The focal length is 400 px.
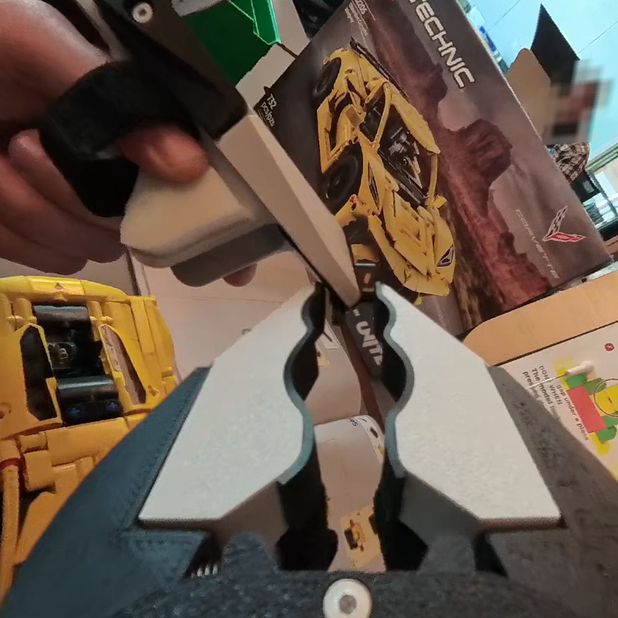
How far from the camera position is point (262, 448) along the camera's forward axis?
0.246 feet

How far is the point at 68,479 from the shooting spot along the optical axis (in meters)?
0.176

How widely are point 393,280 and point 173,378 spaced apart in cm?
25.8

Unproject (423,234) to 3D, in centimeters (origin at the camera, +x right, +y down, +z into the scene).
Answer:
(12.1, -7.4, 40.4)

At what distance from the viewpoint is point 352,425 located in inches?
14.38

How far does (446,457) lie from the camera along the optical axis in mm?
69

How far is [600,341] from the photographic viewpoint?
0.979 ft

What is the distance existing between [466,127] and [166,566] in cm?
41.7

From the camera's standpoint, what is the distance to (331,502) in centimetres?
31.7

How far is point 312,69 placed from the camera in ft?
1.588

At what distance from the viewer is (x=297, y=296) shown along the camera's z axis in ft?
0.408

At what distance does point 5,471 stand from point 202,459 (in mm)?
138

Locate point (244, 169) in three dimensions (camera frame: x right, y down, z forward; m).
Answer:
(-0.018, -0.041, 0.126)

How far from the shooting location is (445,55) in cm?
38.6

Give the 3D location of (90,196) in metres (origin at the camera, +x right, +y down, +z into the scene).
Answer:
(-0.069, -0.036, 0.143)

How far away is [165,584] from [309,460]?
0.028 meters
